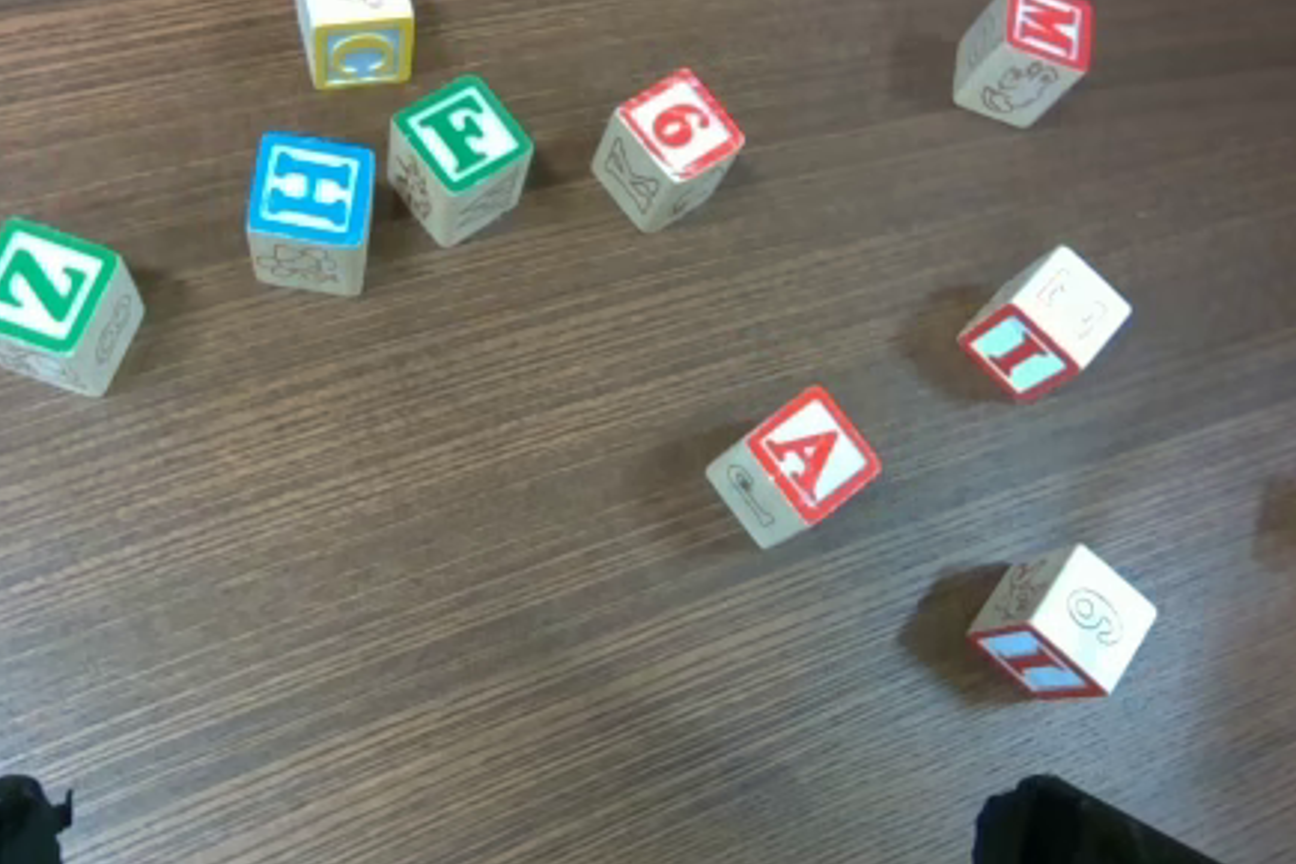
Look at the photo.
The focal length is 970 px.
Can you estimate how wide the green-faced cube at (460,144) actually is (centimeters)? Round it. 4 cm
